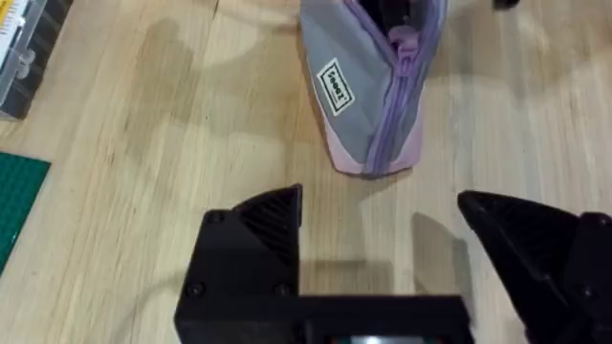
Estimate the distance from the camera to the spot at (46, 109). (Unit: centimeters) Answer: 30.2
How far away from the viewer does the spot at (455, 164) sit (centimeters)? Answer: 29.8
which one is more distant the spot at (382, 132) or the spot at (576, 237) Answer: spot at (382, 132)
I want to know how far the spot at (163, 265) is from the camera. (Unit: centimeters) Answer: 26.5
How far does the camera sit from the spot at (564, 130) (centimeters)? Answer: 31.2
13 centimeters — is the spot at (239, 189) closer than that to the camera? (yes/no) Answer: No
